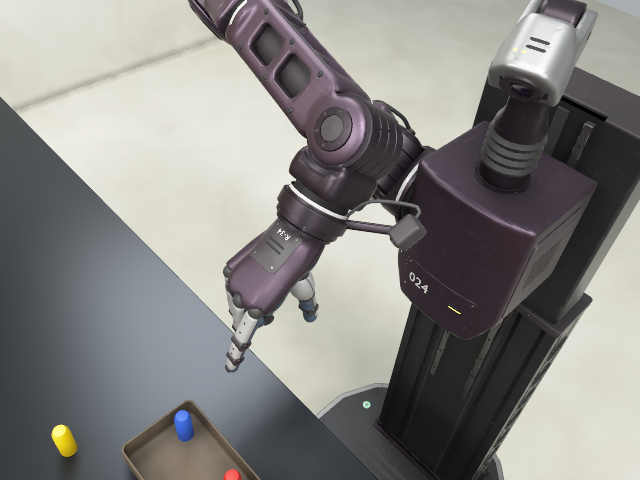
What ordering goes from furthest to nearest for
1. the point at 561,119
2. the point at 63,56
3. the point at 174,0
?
the point at 174,0 → the point at 63,56 → the point at 561,119

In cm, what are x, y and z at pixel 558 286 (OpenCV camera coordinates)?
(35.4, 6.9, 88.7)

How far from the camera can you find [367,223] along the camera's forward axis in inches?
19.53

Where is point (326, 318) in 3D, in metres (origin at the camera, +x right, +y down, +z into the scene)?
(0.022, 0.271, 2.063)

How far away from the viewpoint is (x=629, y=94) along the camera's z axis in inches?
29.79

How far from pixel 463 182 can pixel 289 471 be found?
0.440 metres

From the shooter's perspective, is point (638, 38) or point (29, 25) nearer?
point (29, 25)

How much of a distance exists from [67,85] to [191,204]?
1.044m

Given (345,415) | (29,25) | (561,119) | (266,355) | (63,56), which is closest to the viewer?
(561,119)

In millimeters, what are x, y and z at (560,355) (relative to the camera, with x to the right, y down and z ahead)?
(814, 391, 2019)

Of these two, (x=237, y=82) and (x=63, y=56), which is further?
(x=237, y=82)

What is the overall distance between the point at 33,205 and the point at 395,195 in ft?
2.332

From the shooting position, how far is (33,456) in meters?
0.786

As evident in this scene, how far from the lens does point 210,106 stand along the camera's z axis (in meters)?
2.906

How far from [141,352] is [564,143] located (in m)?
0.670

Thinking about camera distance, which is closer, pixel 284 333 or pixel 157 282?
pixel 157 282

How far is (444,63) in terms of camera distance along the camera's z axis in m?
3.346

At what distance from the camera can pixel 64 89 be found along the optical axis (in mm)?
2894

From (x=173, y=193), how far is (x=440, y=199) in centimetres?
189.8

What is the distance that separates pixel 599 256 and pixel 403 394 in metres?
0.645

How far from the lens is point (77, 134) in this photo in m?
2.685

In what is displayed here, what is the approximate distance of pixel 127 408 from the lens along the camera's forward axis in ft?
2.760

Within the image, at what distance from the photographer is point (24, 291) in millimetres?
971
